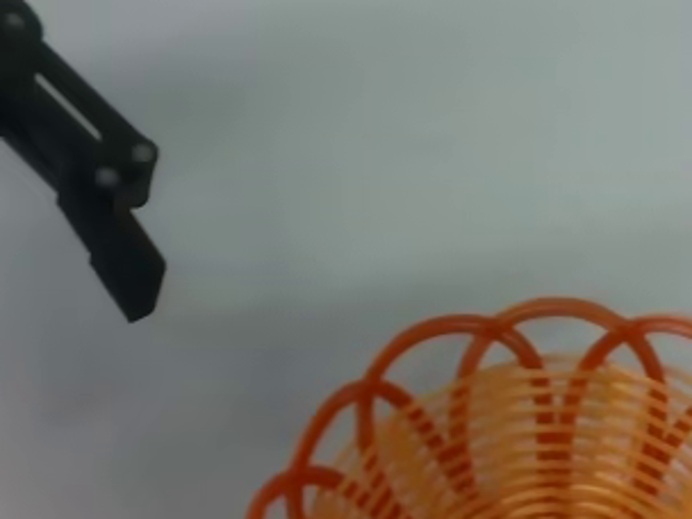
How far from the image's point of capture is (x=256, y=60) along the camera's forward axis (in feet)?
1.528

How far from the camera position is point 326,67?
1.497 feet

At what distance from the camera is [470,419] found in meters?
0.305

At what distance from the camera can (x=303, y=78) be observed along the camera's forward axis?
1.488 feet

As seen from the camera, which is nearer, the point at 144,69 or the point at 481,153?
the point at 481,153

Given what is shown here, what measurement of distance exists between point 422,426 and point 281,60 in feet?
0.636

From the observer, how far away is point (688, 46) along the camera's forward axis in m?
0.429

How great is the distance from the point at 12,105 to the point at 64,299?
0.419ft

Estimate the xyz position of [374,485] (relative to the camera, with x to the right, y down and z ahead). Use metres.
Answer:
(0.006, 0.049, 0.299)

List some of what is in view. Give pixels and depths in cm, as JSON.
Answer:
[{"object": "basket", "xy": [586, 517], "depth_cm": 30.0}]

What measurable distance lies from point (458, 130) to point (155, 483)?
145mm

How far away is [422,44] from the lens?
0.455m

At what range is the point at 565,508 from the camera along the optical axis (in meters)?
0.301

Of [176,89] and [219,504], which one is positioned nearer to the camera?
[219,504]

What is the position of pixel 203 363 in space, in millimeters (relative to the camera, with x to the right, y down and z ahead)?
(-38, 28, 372)

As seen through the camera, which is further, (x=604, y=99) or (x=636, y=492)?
(x=604, y=99)

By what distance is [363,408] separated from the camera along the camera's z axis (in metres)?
0.299

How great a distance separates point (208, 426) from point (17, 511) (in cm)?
5.0
